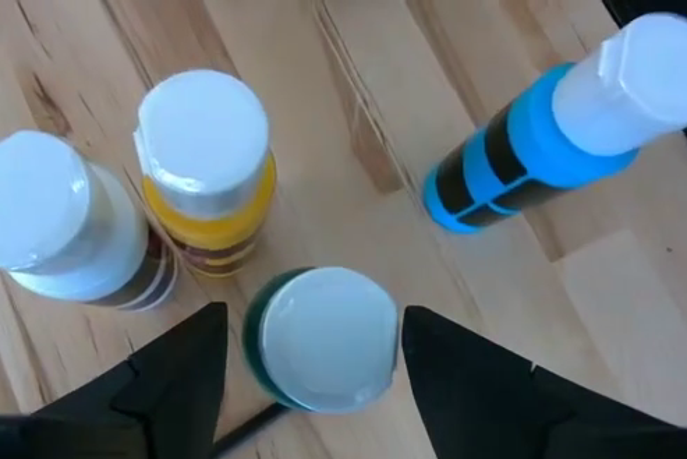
1. Using the usual image convention with the origin at the top-left corner, which has a greater row index: the green bottle at 326,339 or the yellow bottle at 206,166?
The green bottle.
2. If a horizontal line sweeps up the photo from its bottom edge, which would it touch first, the green bottle at 326,339 or the dark-labelled bottle at 39,216?
The green bottle.
3. Which way should the wrist shift in the image, left or right, to go from hovering above the dark-labelled bottle at 39,216 to hovering above the green bottle at 326,339?
Right.
4. In a pixel editor, which arrow, right or left, would you hold to drag a marker placed on the dark-labelled bottle at 39,216 over to the yellow bottle at 206,166?
Right.
